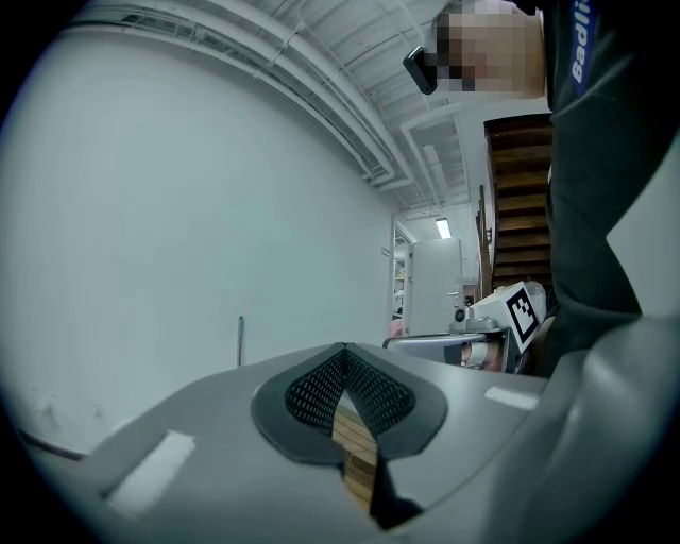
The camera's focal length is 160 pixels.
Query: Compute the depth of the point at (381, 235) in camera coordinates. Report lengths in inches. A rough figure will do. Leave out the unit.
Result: 77
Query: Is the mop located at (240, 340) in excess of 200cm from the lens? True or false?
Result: False
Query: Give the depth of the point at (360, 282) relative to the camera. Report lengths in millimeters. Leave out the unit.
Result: 1544
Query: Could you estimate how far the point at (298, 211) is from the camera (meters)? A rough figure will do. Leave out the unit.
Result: 1.03
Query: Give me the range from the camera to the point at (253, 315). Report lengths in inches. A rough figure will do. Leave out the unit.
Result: 31
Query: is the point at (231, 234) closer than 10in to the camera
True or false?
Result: False
